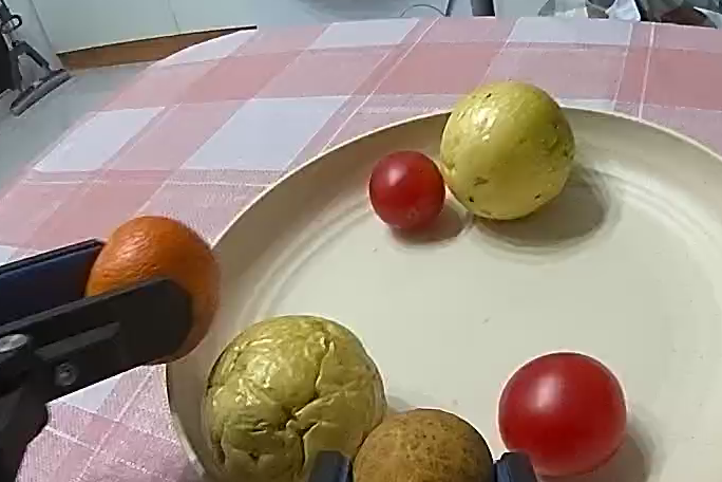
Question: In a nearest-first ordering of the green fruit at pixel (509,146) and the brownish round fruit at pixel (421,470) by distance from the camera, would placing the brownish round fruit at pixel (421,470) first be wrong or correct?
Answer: Correct

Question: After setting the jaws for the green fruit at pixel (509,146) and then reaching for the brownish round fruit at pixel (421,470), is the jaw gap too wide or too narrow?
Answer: Too wide

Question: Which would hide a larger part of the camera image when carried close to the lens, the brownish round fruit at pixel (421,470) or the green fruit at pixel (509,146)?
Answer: The green fruit

